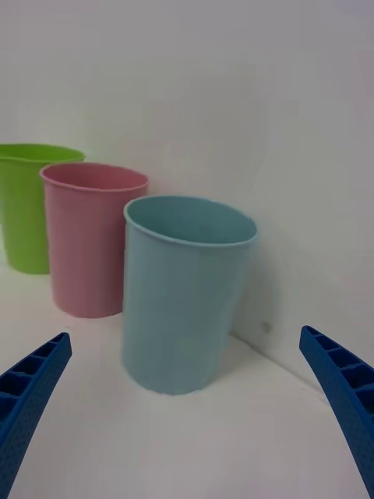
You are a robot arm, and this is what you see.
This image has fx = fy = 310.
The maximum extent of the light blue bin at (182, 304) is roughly 0.268 m.
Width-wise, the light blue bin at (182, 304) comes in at 0.145 m.
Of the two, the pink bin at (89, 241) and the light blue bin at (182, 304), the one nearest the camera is the light blue bin.
